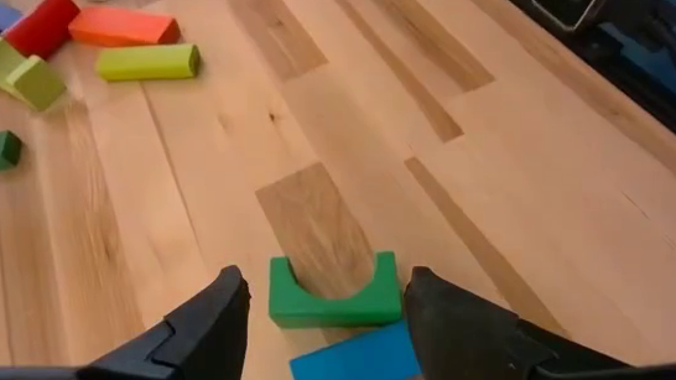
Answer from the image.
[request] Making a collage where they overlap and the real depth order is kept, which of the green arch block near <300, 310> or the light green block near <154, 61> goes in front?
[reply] The green arch block.
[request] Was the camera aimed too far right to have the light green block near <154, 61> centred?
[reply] Yes.
